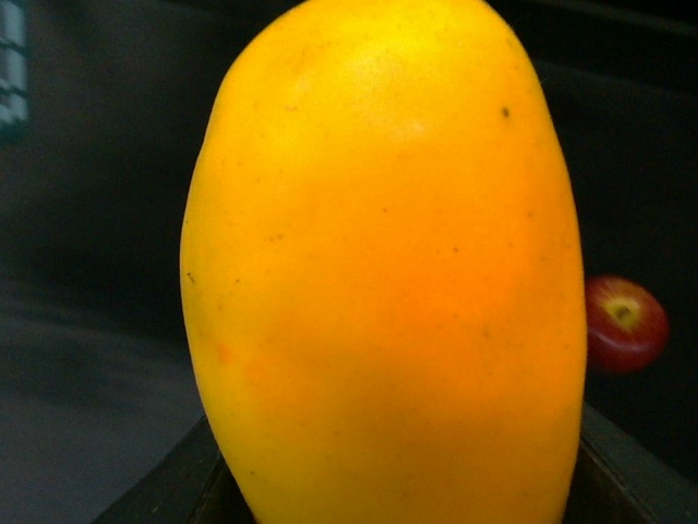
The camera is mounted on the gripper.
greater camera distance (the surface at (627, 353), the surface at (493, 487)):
The surface at (627, 353).
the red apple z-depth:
32.1 centimetres.
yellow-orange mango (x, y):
(382, 284)
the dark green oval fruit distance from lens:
Not in the image.
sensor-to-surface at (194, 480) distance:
6.2 centimetres.
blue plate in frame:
No.
